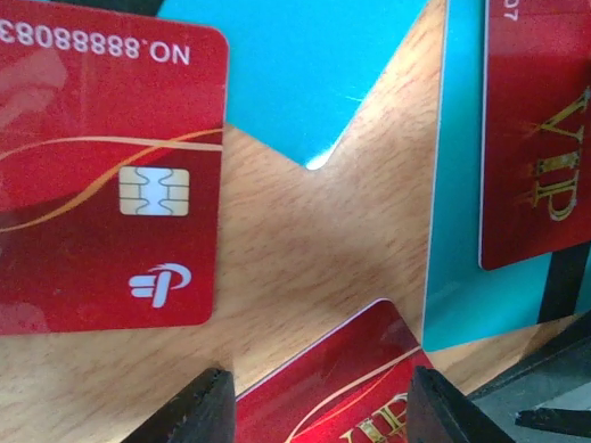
Query: If the gripper is at the image centre, which way, left or right, must it move in the image to reach the red VIP card at pixel <91, 109>?
Result: left
Query: If I put my fingers on the left side of the red VIP card at pixel <91, 109>, from the camera's view, are they between the red VIP card at pixel <91, 109> and the red credit card at pixel <580, 164>?
Result: no
Query: If something struck the red credit card at pixel <580, 164> on its right as seen in the photo, would the red credit card at pixel <580, 164> move toward the middle or the edge of the frame?
Result: the middle
Query: If a second camera were placed far out along the first camera's view direction, facing back at it, which object would it see as more distant, the red credit card at pixel <580, 164> or the red VIP card at pixel <91, 109>?
Result: the red VIP card
